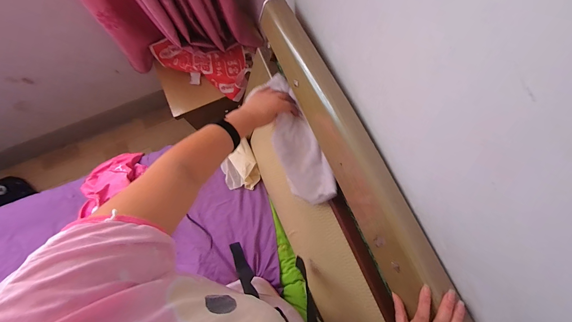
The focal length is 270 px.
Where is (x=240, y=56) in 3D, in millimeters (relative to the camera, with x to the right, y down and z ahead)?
(-184, -421, 1089)

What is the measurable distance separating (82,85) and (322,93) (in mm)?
1396

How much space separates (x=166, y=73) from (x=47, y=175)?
128.3 centimetres

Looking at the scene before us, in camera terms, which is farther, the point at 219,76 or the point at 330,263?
the point at 219,76

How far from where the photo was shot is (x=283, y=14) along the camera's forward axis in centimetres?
59.6

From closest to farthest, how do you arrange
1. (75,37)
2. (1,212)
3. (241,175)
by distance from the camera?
(241,175)
(1,212)
(75,37)

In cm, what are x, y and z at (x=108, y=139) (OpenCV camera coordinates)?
(-111.6, -13.3, 169.2)

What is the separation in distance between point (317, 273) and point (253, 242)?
11.72 inches

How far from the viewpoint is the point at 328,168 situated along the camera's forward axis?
0.581 metres

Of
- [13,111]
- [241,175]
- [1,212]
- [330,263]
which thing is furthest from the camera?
[13,111]

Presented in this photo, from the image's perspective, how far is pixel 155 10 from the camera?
843mm

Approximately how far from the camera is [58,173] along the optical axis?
1.760 meters

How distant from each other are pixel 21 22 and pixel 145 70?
1.467 feet

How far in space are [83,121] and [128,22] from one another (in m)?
0.892

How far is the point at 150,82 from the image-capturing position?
1469 mm

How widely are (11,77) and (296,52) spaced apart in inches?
55.83

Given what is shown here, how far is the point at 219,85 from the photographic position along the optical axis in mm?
1076

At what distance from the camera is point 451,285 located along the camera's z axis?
430 millimetres

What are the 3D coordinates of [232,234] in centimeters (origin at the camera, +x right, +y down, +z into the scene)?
(-19.1, 26.0, 95.9)

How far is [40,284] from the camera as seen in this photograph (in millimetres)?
186

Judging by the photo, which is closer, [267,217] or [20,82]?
[267,217]

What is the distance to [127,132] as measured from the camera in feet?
5.556

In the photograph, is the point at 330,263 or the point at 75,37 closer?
the point at 330,263
